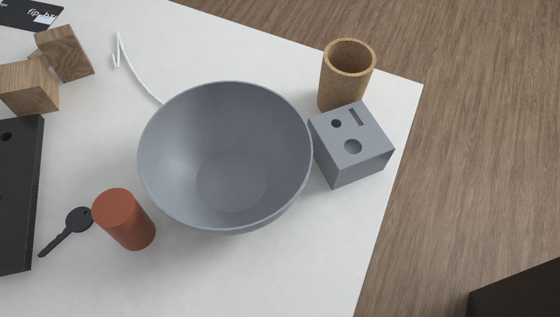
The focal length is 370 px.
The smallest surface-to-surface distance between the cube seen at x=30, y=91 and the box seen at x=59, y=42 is 5 millimetres.
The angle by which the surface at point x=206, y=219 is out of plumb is 47 degrees.
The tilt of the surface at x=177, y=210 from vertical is 36 degrees.
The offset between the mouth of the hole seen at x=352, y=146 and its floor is 6 millimetres.
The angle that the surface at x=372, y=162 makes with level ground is 90 degrees.
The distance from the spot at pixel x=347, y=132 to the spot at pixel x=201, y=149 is 152 millimetres.
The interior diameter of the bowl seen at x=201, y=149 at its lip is 150 millimetres.
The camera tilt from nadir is 30 degrees.
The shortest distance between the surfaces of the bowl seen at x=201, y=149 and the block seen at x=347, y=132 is 16 millimetres.
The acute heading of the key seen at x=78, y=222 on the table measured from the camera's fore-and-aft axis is 43 degrees.
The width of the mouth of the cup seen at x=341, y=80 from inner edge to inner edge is 46 millimetres.
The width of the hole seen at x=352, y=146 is 18 millimetres.
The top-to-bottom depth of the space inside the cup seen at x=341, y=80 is 71 millimetres.
